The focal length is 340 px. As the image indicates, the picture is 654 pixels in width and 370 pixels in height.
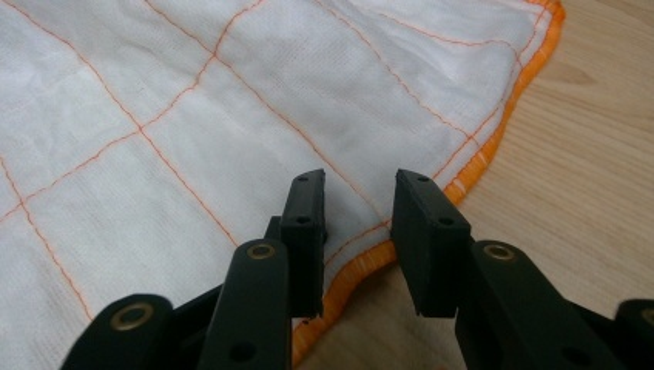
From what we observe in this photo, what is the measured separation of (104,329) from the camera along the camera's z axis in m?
0.054

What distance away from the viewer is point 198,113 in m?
0.134

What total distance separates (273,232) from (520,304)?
5.4cm

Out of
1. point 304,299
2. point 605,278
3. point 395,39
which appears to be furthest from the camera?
point 395,39

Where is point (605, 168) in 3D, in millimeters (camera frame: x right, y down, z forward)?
(103, -6, 122)

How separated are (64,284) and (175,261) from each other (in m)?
0.034

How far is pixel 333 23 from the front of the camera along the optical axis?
0.145 m

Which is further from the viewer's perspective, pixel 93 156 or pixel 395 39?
pixel 395 39

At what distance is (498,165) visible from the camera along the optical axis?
0.404 feet

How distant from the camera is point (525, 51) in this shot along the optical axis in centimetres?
14.6

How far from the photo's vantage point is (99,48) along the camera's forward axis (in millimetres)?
149

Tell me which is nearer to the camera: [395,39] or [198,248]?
[198,248]

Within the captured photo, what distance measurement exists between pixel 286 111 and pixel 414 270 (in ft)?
0.270

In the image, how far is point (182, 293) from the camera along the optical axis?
0.334 ft

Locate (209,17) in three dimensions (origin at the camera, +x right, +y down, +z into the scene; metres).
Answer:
(-0.051, -0.073, 0.145)

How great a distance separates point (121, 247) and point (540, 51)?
0.184m

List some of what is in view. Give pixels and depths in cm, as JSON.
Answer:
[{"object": "hem", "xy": [363, 261], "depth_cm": 10.3}]

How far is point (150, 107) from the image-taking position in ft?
0.445
